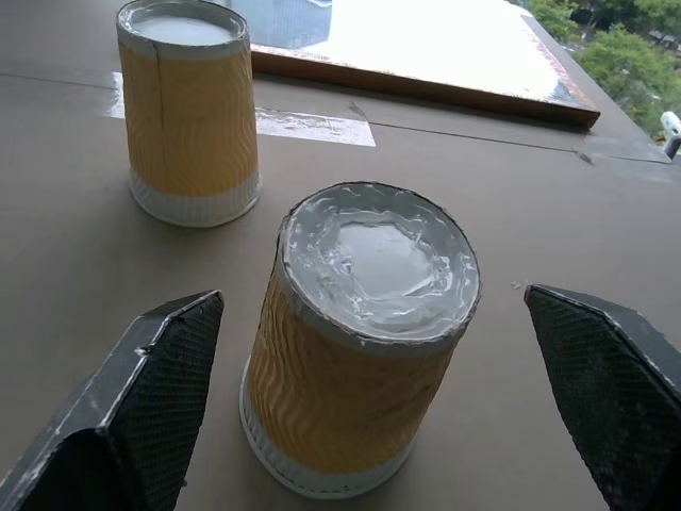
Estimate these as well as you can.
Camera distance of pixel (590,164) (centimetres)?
Roughly 33.7 cm.
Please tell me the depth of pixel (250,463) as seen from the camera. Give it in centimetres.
Roughly 14.2 cm.
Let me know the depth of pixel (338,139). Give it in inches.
Roughly 11.5 in.
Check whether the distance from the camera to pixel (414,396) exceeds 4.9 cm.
Yes.
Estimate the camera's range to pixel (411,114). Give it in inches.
Roughly 13.4 in.
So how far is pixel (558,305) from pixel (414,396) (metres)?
Roughly 0.045 m.
